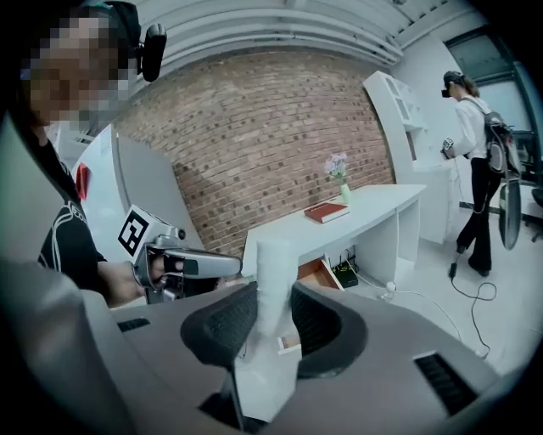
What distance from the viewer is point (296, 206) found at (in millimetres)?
1111

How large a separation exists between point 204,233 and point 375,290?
1.580 metres

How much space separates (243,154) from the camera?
0.968 m

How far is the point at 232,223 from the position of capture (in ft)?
3.432

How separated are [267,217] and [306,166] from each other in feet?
1.861

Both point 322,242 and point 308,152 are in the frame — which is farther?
point 308,152

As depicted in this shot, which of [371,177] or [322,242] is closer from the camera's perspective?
[322,242]

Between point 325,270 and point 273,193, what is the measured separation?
2.354 feet

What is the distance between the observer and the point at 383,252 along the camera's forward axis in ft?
2.532

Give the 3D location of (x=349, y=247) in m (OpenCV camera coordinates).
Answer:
(0.764, 0.302, 1.148)

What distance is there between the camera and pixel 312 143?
3.410 ft

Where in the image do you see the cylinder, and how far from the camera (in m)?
(273, 285), 0.104 m

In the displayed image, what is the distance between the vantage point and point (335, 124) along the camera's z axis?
104.0 centimetres

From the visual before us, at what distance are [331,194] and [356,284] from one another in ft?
2.936

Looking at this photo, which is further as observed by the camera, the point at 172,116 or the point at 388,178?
the point at 388,178

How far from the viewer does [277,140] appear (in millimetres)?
991

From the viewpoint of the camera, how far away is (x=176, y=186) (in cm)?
83.1

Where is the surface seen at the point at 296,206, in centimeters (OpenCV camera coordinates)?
(21.2, -10.0, 111.0)
